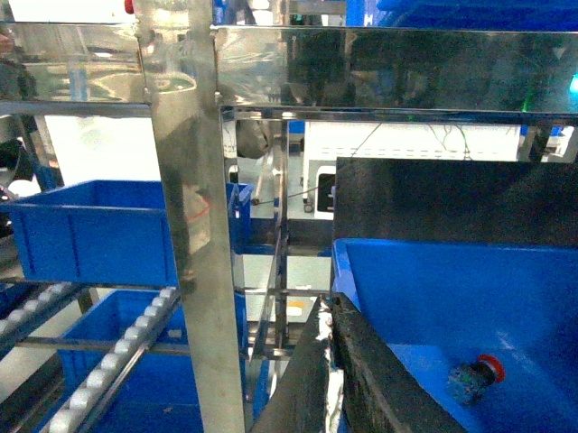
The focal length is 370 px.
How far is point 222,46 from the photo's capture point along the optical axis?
168mm

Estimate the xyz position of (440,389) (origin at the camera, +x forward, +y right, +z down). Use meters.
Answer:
(0.480, 0.190, 0.219)

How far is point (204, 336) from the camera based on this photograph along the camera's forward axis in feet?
0.832

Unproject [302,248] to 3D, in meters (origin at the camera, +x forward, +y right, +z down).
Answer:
(1.047, 0.018, 0.069)

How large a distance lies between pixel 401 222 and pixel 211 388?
338mm

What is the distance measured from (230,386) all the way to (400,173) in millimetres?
344

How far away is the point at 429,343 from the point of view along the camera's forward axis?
55.2 cm

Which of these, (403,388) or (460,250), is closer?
(403,388)

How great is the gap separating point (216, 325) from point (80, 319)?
0.966m

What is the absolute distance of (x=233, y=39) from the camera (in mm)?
166

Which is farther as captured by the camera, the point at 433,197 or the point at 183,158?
the point at 433,197

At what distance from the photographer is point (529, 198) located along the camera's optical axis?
492 millimetres

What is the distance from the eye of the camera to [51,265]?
0.744 m

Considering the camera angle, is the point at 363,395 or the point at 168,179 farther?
the point at 168,179

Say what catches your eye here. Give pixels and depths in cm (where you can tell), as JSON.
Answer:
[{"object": "steel shelf post", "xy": [194, 234]}, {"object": "red button", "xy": [476, 377], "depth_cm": 45.9}]

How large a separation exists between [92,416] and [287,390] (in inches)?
20.15

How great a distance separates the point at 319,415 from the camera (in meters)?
0.061

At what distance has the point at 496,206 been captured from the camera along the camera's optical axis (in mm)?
496
